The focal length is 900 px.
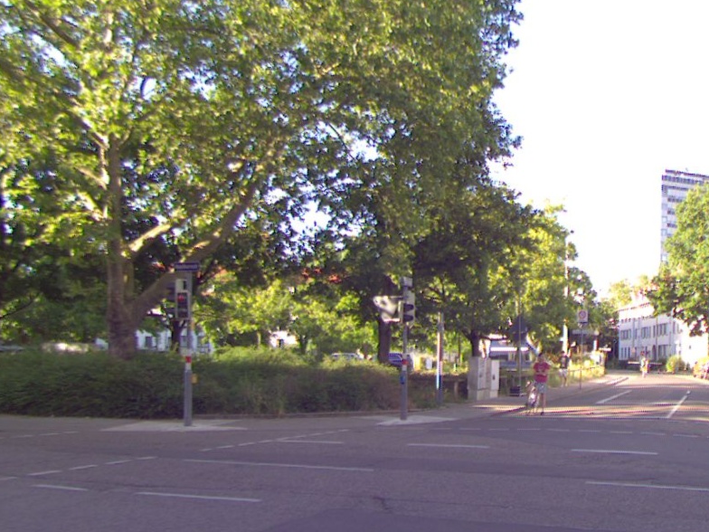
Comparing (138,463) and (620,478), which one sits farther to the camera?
(138,463)

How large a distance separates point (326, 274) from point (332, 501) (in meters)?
25.0

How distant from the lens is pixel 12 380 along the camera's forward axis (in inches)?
894

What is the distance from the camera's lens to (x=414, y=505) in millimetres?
8637

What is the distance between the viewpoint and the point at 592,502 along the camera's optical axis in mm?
8646

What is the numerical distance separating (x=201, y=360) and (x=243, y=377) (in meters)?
1.80

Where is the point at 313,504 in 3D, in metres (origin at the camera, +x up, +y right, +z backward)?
(-2.23, -0.39, -8.65)

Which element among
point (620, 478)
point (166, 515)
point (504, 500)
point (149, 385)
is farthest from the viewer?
point (149, 385)

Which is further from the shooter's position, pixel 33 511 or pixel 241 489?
pixel 241 489

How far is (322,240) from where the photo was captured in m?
33.4

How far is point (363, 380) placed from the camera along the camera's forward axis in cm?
2365

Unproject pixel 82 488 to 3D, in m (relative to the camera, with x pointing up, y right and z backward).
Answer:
(-2.32, -2.92, -9.91)

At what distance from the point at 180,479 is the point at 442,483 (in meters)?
3.10

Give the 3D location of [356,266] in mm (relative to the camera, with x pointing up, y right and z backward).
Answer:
(-54, 131, -31332)

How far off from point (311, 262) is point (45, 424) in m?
14.7

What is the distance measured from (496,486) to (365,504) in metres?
1.84

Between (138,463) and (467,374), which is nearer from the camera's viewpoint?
(138,463)

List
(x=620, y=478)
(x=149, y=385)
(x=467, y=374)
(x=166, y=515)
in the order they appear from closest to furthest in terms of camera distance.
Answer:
(x=166, y=515) < (x=620, y=478) < (x=149, y=385) < (x=467, y=374)

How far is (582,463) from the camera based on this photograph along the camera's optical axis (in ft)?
39.2

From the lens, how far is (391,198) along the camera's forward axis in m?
24.7

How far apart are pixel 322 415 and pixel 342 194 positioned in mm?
10255

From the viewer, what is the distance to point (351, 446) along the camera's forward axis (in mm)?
14723

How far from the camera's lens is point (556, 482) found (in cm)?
1010
